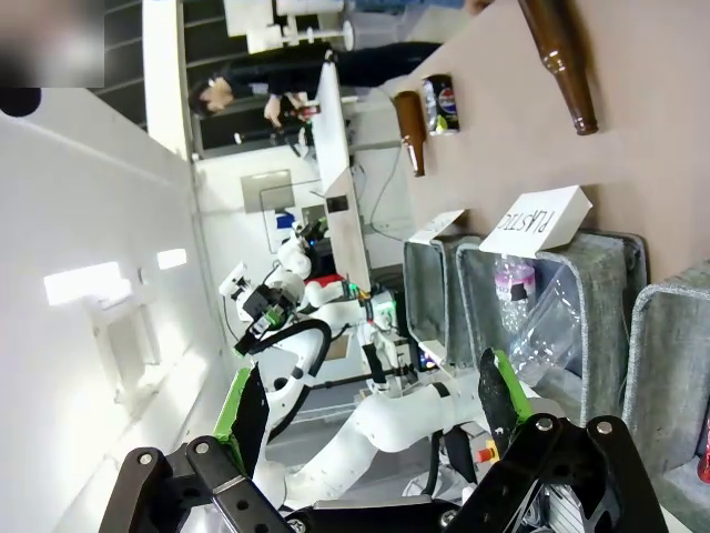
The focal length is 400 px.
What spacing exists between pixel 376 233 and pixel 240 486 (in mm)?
2285

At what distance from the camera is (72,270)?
2.107 meters

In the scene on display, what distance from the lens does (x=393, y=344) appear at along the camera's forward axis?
1975 mm

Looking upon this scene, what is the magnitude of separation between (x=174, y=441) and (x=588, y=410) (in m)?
3.400

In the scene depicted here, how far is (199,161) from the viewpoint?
5717 millimetres

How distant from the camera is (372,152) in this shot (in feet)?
8.992

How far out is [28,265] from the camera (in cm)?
164.2

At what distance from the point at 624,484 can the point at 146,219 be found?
418.1 centimetres

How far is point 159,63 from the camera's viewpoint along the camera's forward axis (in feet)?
16.629

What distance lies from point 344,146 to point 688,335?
1.825m

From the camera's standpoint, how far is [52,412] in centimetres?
158.0

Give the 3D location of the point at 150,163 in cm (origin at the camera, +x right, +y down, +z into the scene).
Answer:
(-226.8, -122.0, 395.1)

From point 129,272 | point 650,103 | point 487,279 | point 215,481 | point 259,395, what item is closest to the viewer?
point 215,481

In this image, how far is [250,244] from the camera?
575.7cm

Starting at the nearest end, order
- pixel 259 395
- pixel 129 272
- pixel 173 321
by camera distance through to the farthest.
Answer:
pixel 259 395 → pixel 129 272 → pixel 173 321

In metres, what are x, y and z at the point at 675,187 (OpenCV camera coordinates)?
(0.292, -0.080, 0.280)

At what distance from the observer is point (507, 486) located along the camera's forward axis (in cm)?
7.8

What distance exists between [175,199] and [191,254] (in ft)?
2.471

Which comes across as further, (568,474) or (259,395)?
(259,395)

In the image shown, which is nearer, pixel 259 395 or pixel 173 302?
pixel 259 395

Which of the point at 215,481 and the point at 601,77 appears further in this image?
the point at 601,77

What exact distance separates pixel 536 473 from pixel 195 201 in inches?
244.28

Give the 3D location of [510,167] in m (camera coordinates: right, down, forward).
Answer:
(0.233, -0.161, 0.561)
